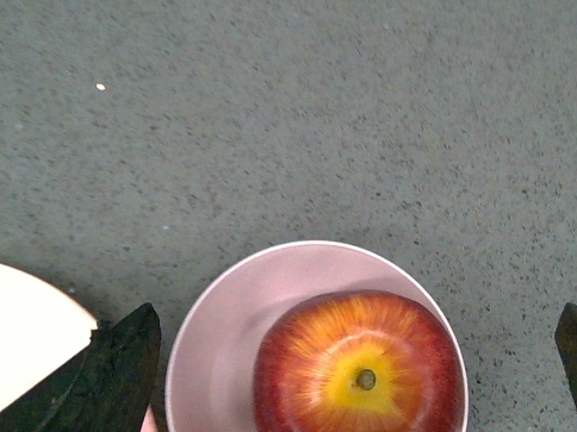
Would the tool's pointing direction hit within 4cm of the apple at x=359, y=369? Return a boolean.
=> False
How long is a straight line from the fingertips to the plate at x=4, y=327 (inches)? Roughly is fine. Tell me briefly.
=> Straight-line range from the fingertips to the plate at x=4, y=327: 8in.
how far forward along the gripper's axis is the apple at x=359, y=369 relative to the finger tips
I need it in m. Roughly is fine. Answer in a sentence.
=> The approach-axis offset between the TCP and the apple at x=359, y=369 is 0.05m.
